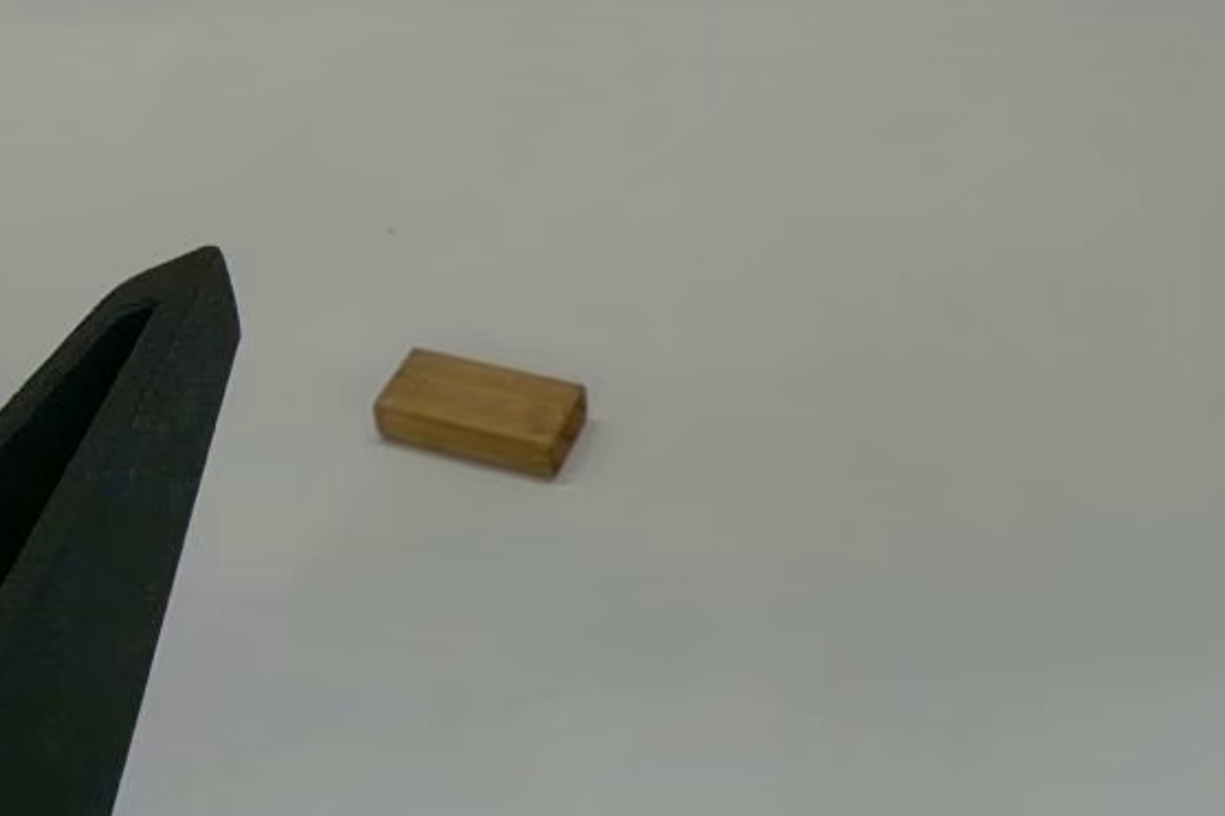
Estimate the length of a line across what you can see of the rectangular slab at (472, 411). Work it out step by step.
True size ≈ 5.9 cm
Edge pixels: (381, 391), (578, 435)
Size in pixels = √((578 - 381)² + (435 - 391)²) = 202 px
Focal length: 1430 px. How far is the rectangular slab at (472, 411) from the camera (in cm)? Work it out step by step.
Depth = focal length · true size / size in pixels = 1430 · 5.9 / 202 = 41.8 cm
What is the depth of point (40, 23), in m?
0.628
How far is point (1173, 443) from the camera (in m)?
0.412
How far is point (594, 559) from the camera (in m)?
0.378
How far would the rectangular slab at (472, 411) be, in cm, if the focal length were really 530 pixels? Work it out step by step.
Depth = focal length · true size / size in pixels = 530 · 5.9 / 202 = 15.5 cm
